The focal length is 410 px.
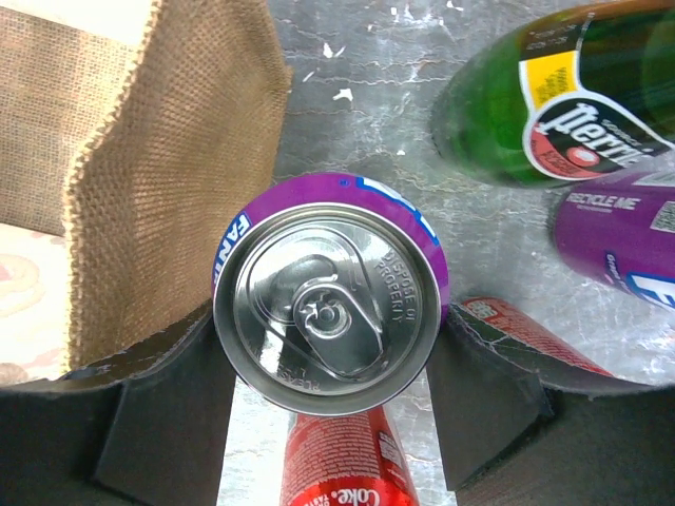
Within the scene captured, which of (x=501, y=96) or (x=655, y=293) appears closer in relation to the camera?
(x=501, y=96)

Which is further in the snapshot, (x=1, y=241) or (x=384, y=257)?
(x=1, y=241)

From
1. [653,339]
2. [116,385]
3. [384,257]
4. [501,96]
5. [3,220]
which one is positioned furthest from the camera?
[653,339]

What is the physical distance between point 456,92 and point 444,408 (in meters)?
0.143

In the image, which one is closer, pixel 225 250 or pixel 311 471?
pixel 225 250

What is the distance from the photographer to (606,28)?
0.113 meters

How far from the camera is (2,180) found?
0.765 feet

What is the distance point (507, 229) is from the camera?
25.3cm

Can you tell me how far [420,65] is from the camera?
0.231 metres

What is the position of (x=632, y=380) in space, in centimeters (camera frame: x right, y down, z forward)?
(20.1, 8.6, 27.7)

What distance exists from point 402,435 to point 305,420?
9.1 cm

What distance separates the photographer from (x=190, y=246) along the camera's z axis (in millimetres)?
146

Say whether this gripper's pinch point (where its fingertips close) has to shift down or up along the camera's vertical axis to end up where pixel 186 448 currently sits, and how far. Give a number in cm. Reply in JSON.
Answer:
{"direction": "down", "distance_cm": 2.5}

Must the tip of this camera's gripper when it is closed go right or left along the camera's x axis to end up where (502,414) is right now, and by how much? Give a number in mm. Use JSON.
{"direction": "right", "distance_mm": 34}

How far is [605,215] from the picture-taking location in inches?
8.04

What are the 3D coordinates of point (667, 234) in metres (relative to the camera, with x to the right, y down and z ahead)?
(0.134, -0.008, 0.166)

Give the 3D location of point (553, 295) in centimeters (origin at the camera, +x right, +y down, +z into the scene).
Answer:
(13.9, 2.7, 26.3)

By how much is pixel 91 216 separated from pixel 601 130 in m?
0.136

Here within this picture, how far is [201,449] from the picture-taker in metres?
0.099

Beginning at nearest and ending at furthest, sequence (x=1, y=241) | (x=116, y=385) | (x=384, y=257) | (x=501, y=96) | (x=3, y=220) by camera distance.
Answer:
(x=116, y=385) → (x=384, y=257) → (x=501, y=96) → (x=1, y=241) → (x=3, y=220)

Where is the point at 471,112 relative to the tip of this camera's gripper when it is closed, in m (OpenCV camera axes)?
(0.058, -0.076, 0.022)

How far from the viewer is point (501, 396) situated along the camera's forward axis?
0.079m

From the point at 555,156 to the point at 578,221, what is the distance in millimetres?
107

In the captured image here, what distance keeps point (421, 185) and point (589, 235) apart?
0.093m

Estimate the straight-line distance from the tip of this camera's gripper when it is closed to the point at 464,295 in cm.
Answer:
13.8

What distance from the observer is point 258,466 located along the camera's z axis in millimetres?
278

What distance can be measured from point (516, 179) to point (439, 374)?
0.300 ft
